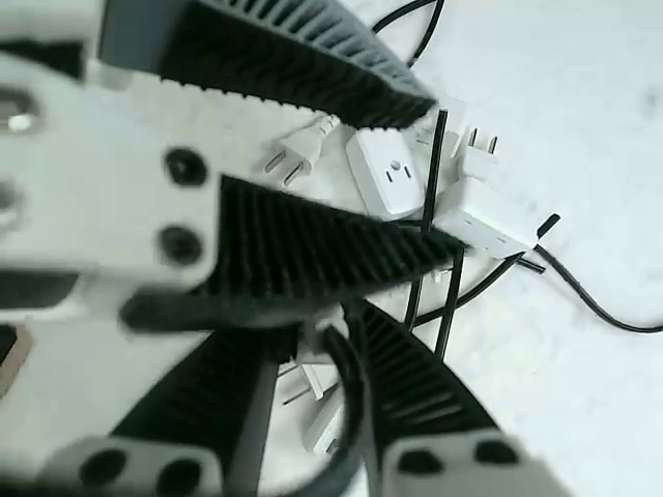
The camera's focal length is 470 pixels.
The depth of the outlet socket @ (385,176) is 25 cm.
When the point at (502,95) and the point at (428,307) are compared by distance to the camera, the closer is the point at (428,307).
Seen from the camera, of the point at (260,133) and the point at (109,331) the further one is the point at (260,133).
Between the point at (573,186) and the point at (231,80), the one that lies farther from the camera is the point at (573,186).
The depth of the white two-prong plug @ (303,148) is 26 cm.
